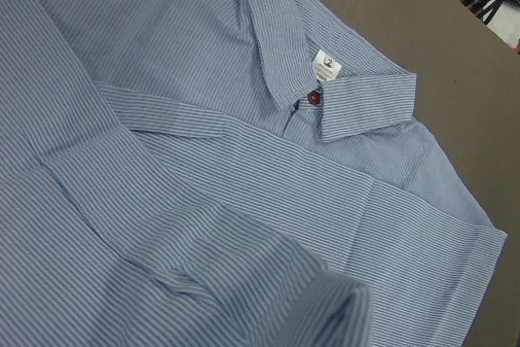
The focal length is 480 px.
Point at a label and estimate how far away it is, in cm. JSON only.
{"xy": [327, 67], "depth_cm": 42.5}
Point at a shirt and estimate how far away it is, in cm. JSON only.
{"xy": [142, 318], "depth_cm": 26.2}
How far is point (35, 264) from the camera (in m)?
0.264
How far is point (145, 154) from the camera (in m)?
0.317
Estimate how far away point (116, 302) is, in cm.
26.9
